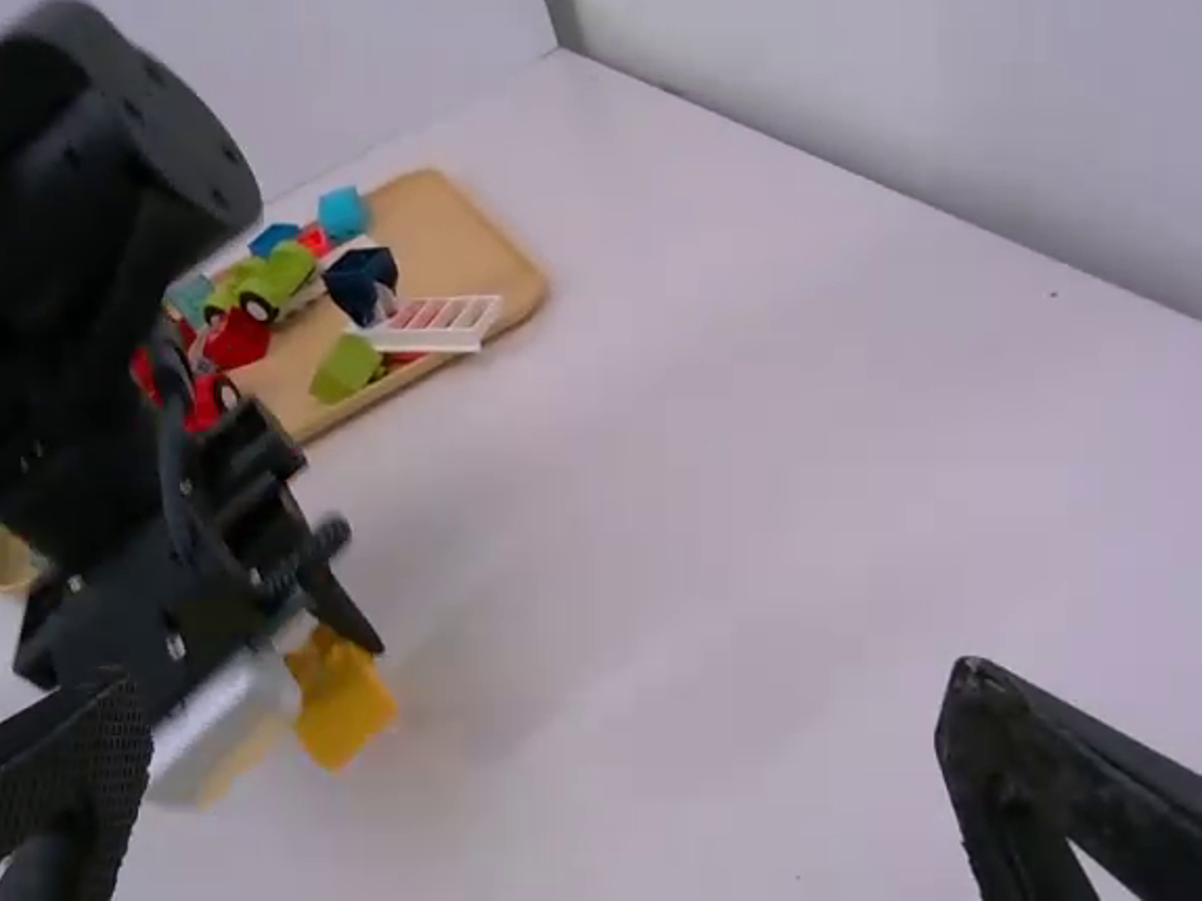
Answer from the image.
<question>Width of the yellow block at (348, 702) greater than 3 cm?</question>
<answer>Yes.</answer>
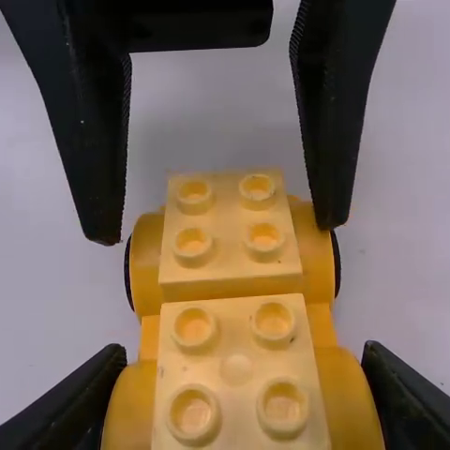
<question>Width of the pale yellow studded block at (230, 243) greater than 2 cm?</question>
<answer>Yes.</answer>
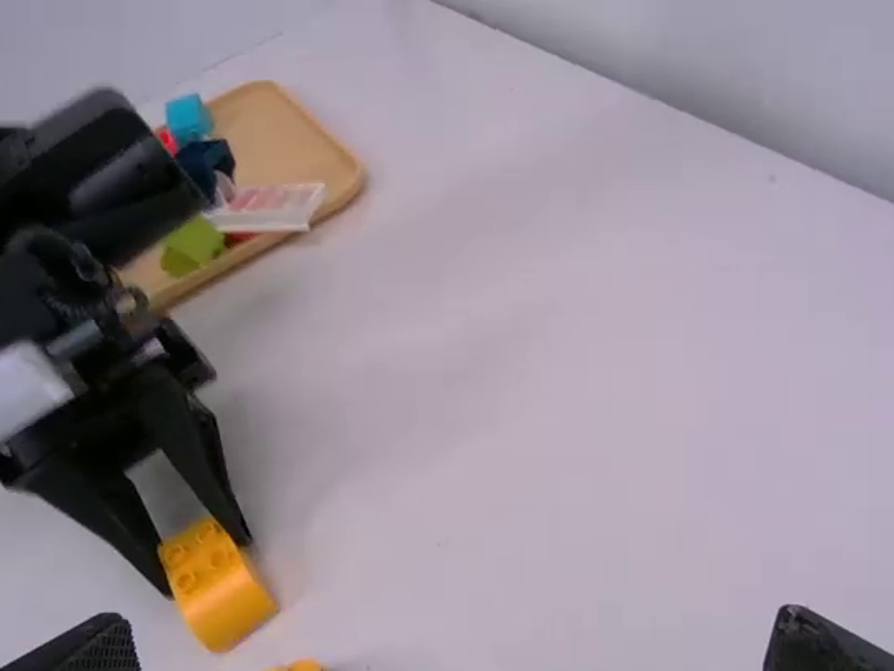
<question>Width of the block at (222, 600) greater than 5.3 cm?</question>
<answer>No.</answer>
